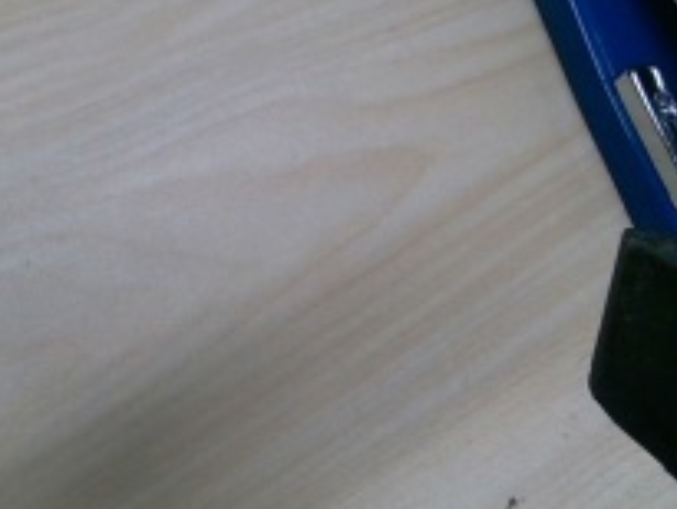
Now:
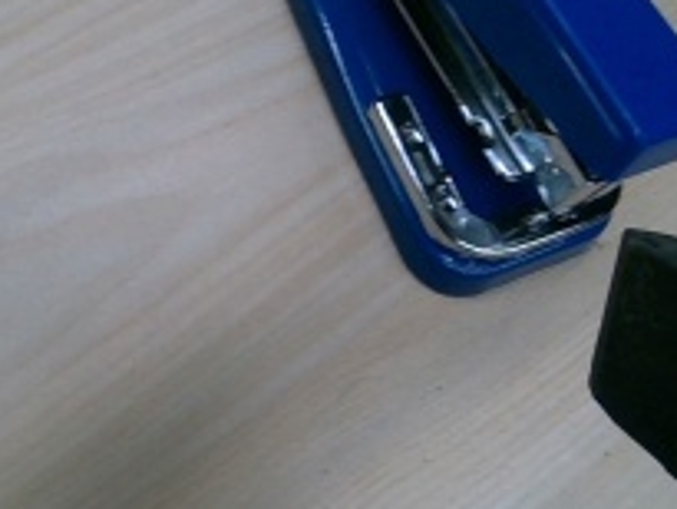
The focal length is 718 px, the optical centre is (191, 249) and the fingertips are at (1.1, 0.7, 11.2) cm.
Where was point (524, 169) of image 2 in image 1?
out of view
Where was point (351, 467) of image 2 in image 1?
[592, 432]
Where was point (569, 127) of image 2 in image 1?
out of view
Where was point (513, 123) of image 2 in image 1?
out of view
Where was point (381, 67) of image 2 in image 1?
[631, 38]
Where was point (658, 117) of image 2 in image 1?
out of view
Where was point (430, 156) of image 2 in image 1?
out of view
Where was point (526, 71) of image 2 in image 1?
out of view
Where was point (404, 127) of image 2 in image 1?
[656, 98]
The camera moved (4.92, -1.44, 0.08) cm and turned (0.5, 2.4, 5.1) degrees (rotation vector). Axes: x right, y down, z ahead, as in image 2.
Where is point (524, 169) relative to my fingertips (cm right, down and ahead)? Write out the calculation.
In image 1: out of view, so can't triangulate
Estimated depth ≈ 16.0 cm
Right of the camera = (x - centre x) · depth / focal length = (524 - 191) · 16.0 / 718 = 7.4 cm
Down from the camera = (y - centre y) · depth / focal length = (169 - 249) · 16.0 / 718 = -1.8 cm
From the fingertips = (right, down, depth) - fingertips = (7.4, -1.8, 16.0) - (1.1, 0.7, 11.2) = (6.3, -2.5, 4.8) cm
Between the fingers? no
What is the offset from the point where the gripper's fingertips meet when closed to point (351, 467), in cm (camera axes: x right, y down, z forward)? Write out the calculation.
In image 1: (592, 432)
Lens distortion: small
Corrected for the turn = (592, 432) rotated by (-0.5, -2.4, -5.1) degrees = (569, 400)
Disparity in x = 569 - 351 = 218 px
Pixels from centre = 569 - 191 = 378 px
Depth = (focal length · move right - pixels from centre · move ahead) / disparity = (718 · 4.92 - 378 · 0.08) / 218 = (3532.56 - 30.24) / 218 = 3502.32 / 218 = 16.1 cm
Right of the camera = (x - centre x) · depth / focal length = (351 - 191) · 16.1 / 718 = 3.6 cm
Down from the camera = (y - centre y) · depth / focal length = (467 - 249) · 16.1 / 718 = 4.9 cm
From the fingertips = (right, down, depth) - fingertips = (3.6, 4.9, 16.1) - (1.1, 0.7, 11.2) = (2.5, 4.2, 4.9) cm
Between the fingers? no
